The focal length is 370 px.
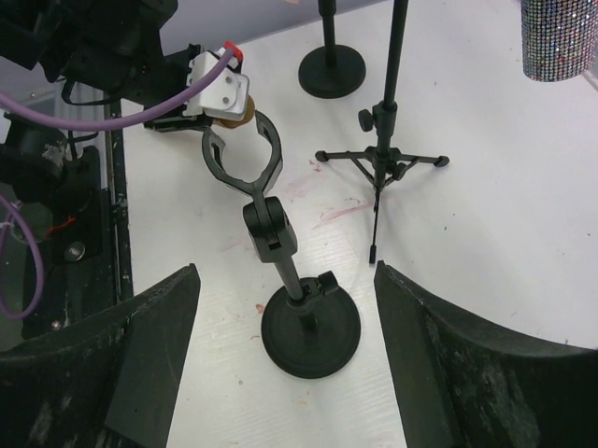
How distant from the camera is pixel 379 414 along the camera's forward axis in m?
0.384

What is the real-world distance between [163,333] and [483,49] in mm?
667

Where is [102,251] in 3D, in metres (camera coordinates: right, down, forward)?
(-0.280, 0.036, 0.512)

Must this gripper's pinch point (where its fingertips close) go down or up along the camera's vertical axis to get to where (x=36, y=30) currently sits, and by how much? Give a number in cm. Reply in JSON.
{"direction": "up", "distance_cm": 16.5}

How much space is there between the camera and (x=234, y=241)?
1.620 ft

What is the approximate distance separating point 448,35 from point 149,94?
20.05 inches

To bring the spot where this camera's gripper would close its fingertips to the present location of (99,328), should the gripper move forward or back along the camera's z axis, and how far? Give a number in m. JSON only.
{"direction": "back", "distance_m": 0.063}

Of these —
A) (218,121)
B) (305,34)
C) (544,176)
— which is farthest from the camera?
(305,34)

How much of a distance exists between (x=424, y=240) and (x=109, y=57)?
390 millimetres

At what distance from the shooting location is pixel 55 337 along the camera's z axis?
8.1cm

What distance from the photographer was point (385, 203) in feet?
1.611

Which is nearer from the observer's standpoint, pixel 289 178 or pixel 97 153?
pixel 289 178

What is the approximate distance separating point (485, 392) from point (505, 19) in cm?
73.7

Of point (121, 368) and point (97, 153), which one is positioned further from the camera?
point (97, 153)

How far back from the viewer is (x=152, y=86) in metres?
0.353

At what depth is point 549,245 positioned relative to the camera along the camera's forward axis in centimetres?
43.8

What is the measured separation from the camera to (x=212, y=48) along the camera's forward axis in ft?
2.335

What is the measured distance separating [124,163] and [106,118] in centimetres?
12.0

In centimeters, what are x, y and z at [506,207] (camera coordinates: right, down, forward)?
(26.3, -2.3, 46.6)

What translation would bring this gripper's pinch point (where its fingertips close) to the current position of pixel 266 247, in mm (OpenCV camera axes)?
(-11, -9, 32)

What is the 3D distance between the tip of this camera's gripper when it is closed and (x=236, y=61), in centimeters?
27.4

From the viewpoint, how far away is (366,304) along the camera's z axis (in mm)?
435

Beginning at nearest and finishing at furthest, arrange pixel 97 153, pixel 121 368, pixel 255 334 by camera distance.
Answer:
pixel 121 368 → pixel 255 334 → pixel 97 153

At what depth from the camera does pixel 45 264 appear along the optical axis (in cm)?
51.2

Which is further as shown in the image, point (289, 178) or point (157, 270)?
point (289, 178)

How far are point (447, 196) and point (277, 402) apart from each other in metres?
0.330

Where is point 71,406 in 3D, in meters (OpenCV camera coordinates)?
(-0.043, 0.034, 0.067)
